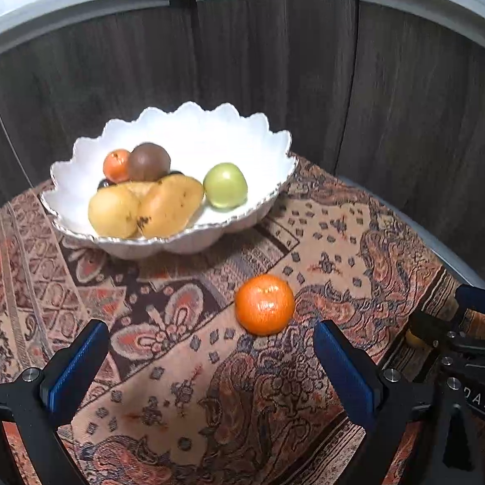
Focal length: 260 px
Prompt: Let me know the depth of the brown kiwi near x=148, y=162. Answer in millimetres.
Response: about 271 millimetres

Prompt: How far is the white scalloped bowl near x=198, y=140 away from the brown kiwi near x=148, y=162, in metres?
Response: about 0.108 metres

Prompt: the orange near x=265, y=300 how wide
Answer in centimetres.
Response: about 4.4 centimetres

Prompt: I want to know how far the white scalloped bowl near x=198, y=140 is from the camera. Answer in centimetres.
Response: about 34.4 centimetres

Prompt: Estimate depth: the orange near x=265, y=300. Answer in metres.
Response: about 0.172 metres

